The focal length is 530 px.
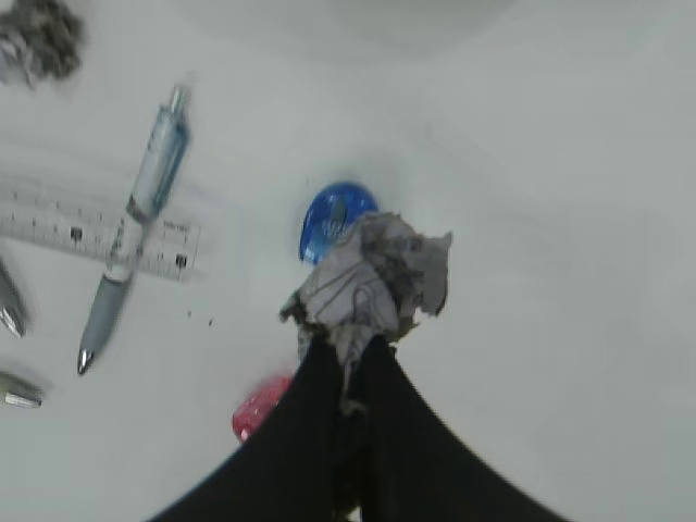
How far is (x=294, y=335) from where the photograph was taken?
27.6 centimetres

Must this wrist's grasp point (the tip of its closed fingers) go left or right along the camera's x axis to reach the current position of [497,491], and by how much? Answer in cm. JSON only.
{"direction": "right", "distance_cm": 1.9}

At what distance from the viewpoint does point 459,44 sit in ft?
0.781

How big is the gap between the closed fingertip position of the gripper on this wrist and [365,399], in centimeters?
3.0

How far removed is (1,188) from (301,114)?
14.5 centimetres

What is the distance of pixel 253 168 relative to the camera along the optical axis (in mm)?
256

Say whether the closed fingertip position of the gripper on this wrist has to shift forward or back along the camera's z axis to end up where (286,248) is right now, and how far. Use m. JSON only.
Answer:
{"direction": "forward", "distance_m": 0.144}

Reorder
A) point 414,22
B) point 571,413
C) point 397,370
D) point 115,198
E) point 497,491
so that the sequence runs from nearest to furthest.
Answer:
point 497,491, point 397,370, point 414,22, point 115,198, point 571,413

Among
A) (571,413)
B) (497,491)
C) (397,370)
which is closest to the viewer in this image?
(497,491)

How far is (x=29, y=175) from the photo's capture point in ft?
0.851

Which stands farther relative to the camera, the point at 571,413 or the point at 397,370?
the point at 571,413

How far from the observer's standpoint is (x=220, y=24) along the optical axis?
0.785ft

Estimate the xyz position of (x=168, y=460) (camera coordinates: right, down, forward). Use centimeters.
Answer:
(-10.0, 12.1, 29.5)

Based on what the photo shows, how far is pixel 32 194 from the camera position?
0.820ft

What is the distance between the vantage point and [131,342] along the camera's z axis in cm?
27.9

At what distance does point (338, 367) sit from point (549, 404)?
0.218 metres

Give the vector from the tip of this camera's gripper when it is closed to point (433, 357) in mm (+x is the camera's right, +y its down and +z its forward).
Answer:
(44, 35, 156)

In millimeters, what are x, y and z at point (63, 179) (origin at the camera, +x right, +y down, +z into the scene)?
(-138, -29, 259)

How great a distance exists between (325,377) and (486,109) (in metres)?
0.184

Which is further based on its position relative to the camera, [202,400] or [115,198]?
[202,400]

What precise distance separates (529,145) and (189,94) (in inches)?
6.25

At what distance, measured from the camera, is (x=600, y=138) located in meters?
0.247

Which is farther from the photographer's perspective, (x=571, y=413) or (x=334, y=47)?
(x=571, y=413)

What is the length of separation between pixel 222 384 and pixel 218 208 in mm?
95

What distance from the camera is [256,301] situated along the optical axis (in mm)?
272

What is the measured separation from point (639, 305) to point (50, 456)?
322 millimetres

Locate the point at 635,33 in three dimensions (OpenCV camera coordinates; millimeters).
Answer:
(124, -90, 234)
